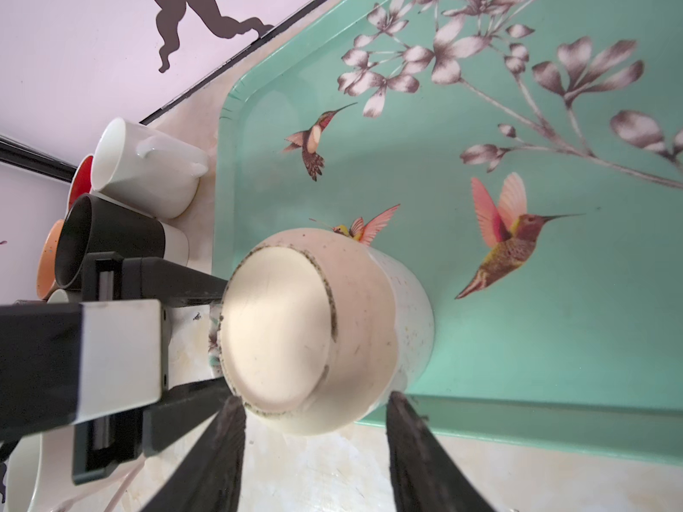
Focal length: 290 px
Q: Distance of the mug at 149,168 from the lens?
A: about 30.1 cm
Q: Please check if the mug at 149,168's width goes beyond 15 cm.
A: no
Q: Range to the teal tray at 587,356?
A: about 13.3 cm
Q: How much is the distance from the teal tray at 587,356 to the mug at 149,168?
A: about 36.3 cm
